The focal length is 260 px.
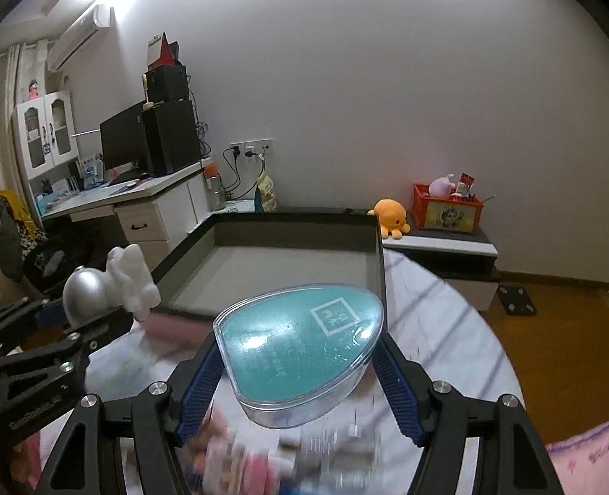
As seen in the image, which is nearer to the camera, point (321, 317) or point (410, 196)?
point (321, 317)

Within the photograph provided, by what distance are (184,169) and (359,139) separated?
86.4cm

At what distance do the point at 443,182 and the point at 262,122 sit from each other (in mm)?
933

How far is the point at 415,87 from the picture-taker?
982 millimetres

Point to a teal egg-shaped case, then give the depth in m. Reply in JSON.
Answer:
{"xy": [299, 353], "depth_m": 0.085}

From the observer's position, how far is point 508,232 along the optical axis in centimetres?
119.0

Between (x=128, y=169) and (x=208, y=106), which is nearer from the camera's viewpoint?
(x=208, y=106)

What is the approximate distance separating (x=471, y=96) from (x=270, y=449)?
1.47 m

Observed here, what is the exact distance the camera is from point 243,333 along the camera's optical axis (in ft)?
0.31

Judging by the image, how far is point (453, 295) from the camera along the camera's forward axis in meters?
0.29

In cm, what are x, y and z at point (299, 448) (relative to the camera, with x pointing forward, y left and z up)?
(13.8, 0.2, -13.6)

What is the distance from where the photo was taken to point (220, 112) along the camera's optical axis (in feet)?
4.03

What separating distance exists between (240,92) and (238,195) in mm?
596

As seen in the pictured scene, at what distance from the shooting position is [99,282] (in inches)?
4.87

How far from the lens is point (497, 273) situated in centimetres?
96.2

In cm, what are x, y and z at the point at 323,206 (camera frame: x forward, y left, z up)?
(139.2, -10.2, 22.3)

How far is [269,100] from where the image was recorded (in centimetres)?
115.7

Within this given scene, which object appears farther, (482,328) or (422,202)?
(422,202)
